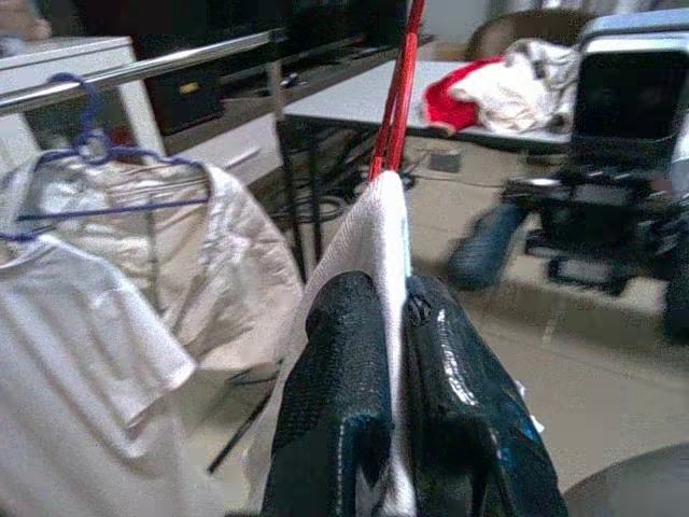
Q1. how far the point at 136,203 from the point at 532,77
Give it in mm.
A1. Just about 798mm.

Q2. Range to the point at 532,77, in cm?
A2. It's roughly 89.1cm from the lens.

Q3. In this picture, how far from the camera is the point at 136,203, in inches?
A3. Its depth is about 23.3in.

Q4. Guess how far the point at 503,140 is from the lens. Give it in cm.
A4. Around 85.2cm.

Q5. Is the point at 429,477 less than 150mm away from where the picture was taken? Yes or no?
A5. yes

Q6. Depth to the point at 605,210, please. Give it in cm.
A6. Looks like 19.2cm.

